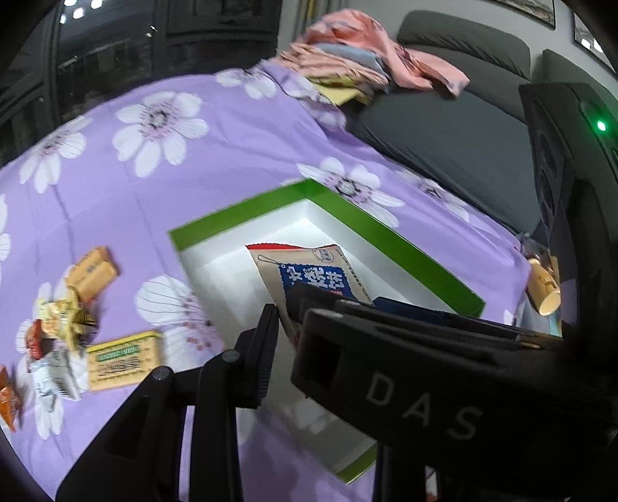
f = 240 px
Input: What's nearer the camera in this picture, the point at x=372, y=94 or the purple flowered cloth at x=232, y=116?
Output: purple flowered cloth at x=232, y=116
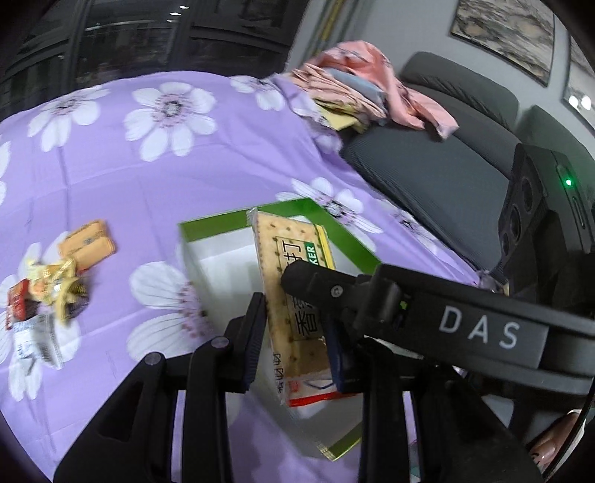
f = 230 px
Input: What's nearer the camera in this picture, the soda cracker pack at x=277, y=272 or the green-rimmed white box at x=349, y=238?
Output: soda cracker pack
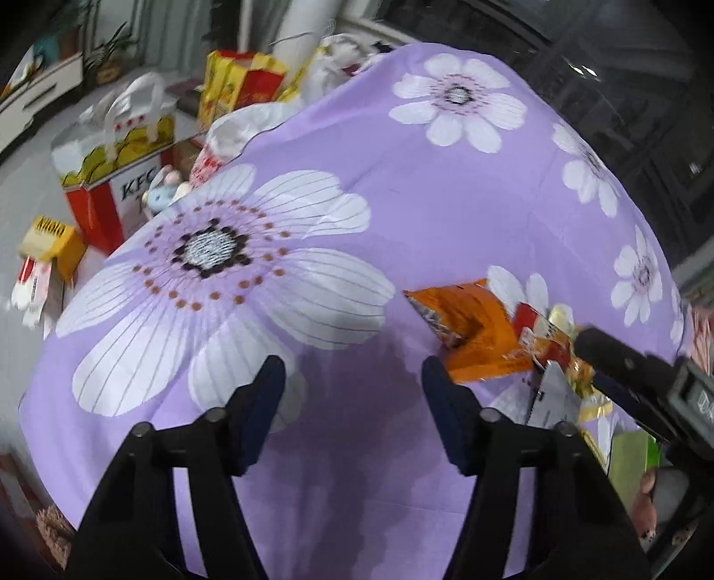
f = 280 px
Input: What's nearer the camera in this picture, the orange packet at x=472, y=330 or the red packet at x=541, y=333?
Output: orange packet
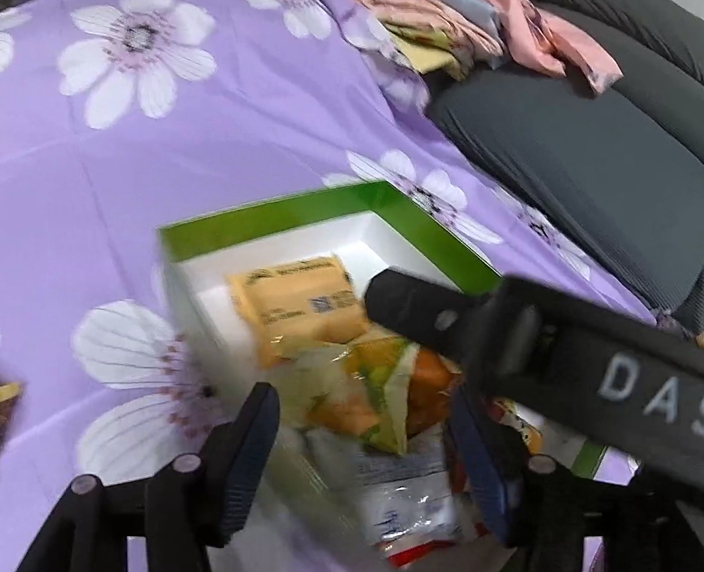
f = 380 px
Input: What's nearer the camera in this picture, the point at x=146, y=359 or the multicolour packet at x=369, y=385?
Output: multicolour packet at x=369, y=385
